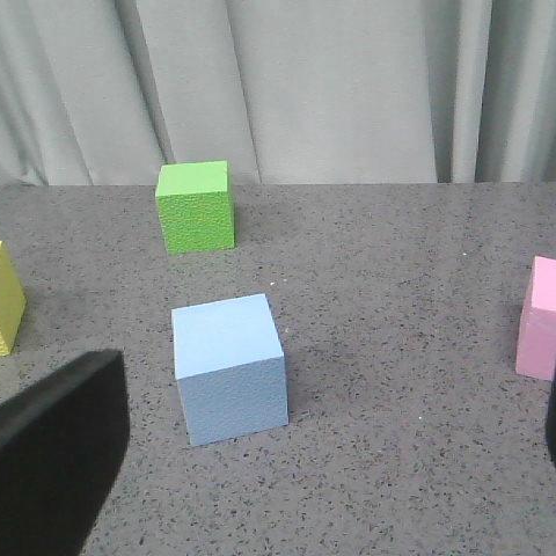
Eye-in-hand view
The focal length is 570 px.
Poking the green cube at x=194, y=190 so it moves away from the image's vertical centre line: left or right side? Right.
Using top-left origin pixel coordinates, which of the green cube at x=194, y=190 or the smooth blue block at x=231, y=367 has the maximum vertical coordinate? The smooth blue block.
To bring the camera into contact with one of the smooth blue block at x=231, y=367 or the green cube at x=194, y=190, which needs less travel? The smooth blue block.
